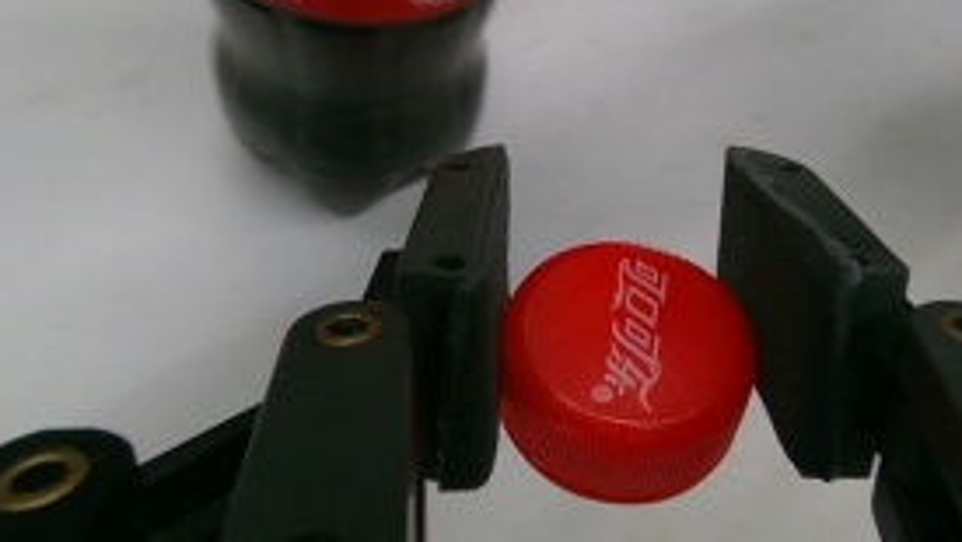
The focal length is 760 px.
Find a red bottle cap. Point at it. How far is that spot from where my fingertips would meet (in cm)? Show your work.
Where the fingertips would meet: pixel (628, 257), depth ≈ 11.4 cm
Red bottle cap: pixel (627, 368), depth ≈ 8.6 cm
Ahead = object depth − fingertip depth = 8.6 − 11.4 = -2.8 cm
Right of the fingertips ≈ -0.2 cm
Down from the fingertips ≈ 1.1 cm
Straight-line distance = √(ahead² + right² + down²) = √((-2.8)² + (-0.2)² + 1.1²) = 3.0 cm
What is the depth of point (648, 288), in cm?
9.3
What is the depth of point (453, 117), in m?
0.181
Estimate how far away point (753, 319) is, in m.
0.098
